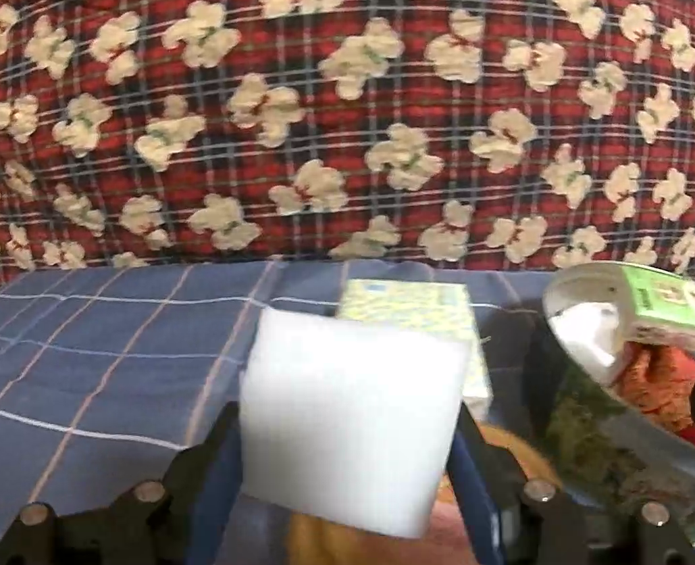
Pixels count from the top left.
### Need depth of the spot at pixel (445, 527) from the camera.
12.5 centimeters

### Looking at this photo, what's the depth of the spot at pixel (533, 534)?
6.4 centimeters

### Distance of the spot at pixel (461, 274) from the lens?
45.5 centimeters

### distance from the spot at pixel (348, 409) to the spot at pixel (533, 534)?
5.4 centimeters

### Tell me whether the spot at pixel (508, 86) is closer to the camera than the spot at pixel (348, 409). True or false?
false

